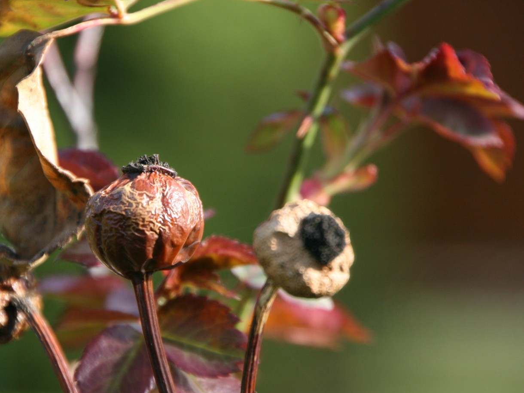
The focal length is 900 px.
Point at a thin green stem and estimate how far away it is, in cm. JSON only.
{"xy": [312, 125], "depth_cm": 15.5}
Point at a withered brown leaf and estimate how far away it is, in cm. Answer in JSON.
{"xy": [24, 151], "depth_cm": 12.0}
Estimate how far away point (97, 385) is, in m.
0.13
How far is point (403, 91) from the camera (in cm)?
17.5
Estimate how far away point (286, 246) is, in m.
0.11
